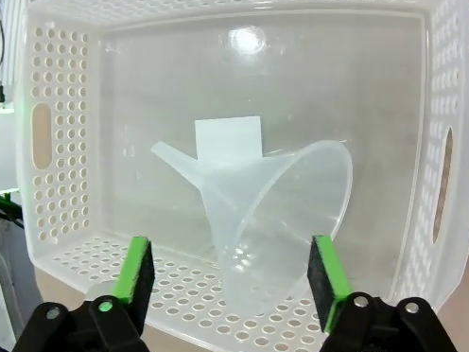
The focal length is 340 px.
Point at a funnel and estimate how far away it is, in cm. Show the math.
Position in the image: (295, 206)
Endpoints: (251, 157), (252, 315)
Size in the image = sqrt((252 - 251)**2 + (315 - 157)**2) = 158 px
True size ~ 10.5 cm
Distance = focal length * true size / size in the image = 340 * 10.5 / 158 = 22.6 cm
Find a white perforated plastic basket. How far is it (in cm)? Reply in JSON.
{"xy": [337, 36], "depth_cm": 19.3}
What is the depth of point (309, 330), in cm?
18.4
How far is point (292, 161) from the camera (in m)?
0.21
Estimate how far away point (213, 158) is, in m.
0.24
